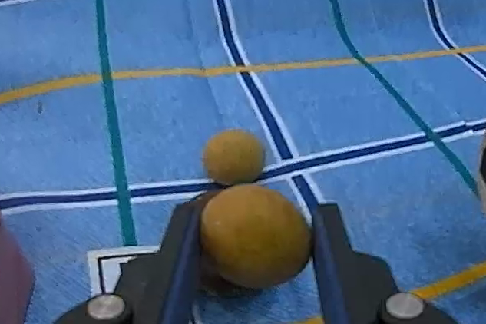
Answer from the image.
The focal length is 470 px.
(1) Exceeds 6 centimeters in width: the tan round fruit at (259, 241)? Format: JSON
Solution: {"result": false}
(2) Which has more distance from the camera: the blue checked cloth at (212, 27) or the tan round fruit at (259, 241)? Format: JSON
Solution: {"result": "blue checked cloth"}
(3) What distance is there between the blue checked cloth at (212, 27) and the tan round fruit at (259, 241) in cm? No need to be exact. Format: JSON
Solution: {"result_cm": 20}
